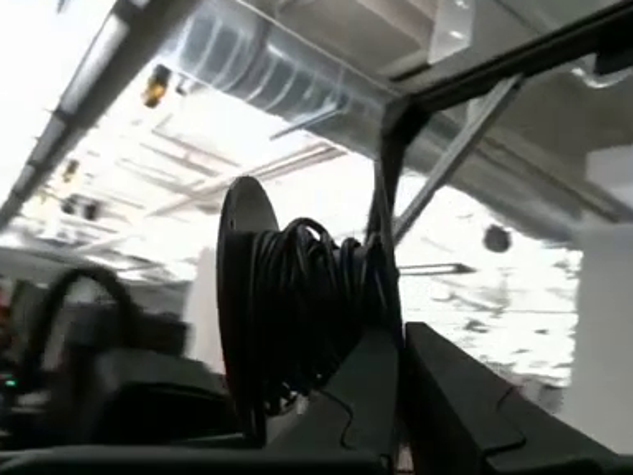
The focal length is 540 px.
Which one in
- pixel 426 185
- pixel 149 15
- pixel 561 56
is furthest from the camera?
pixel 149 15

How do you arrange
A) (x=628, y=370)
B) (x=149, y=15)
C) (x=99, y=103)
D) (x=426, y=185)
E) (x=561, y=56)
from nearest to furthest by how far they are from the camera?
1. (x=561, y=56)
2. (x=426, y=185)
3. (x=149, y=15)
4. (x=99, y=103)
5. (x=628, y=370)

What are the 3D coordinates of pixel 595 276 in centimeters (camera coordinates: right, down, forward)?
(193.6, 26.8, 358.1)

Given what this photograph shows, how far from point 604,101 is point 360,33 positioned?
1639mm

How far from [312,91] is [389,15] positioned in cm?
52.2

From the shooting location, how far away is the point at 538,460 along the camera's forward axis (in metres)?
0.053

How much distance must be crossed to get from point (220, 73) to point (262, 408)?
265.0 cm

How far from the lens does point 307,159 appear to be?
387.2 centimetres

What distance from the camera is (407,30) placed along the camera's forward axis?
2.606m

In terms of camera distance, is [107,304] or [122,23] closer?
[107,304]

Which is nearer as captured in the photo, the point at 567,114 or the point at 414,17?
the point at 414,17

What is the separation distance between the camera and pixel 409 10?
100.58 inches

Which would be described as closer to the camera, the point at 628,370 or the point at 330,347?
the point at 330,347

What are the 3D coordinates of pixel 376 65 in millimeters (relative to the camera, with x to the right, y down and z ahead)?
(343, -970, 3027)

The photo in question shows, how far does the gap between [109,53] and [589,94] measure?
2.738 m

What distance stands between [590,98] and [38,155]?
3449mm

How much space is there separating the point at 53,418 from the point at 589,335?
12.669 ft

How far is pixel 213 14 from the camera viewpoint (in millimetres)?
2446

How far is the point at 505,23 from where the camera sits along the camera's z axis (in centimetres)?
184.3

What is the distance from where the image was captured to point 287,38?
8.671ft

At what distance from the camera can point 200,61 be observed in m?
2.542

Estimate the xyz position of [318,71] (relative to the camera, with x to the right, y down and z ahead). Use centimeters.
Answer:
(1.7, -83.6, 272.9)

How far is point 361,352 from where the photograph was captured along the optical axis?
0.285 ft
